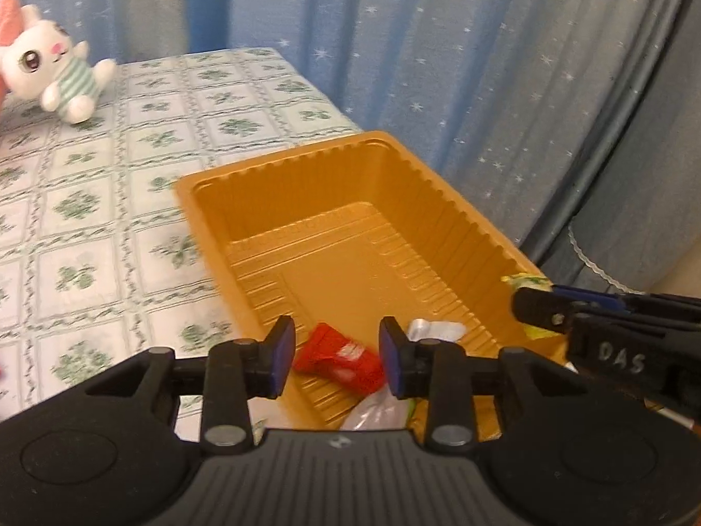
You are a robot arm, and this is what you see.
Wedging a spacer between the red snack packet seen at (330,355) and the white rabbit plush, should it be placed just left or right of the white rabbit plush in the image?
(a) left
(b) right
b
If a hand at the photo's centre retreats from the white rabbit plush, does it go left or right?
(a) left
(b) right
b
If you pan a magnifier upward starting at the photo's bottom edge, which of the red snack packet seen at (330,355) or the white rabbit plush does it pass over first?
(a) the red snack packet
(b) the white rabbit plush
a
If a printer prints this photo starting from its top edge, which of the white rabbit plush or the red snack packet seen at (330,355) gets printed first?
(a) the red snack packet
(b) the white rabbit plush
b
